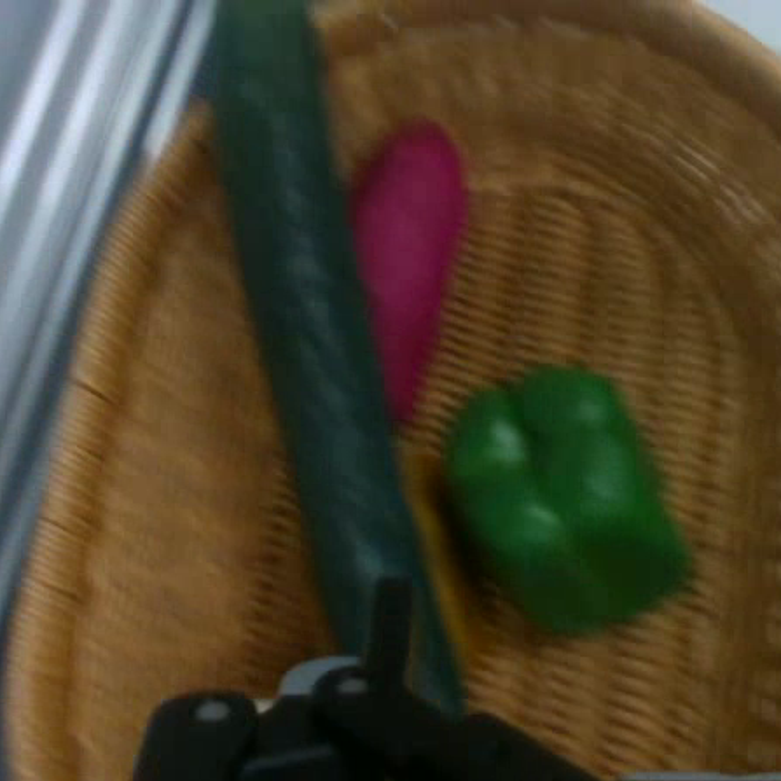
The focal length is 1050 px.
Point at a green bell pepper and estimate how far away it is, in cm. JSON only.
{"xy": [565, 500], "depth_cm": 31.4}
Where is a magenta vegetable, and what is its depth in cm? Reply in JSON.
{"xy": [406, 245], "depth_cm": 37.2}
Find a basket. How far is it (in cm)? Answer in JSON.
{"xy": [750, 264], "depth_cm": 37.2}
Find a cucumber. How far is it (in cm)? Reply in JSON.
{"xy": [303, 315], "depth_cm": 31.6}
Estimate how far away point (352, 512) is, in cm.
31.1
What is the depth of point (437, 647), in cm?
32.0
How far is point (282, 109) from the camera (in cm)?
32.7
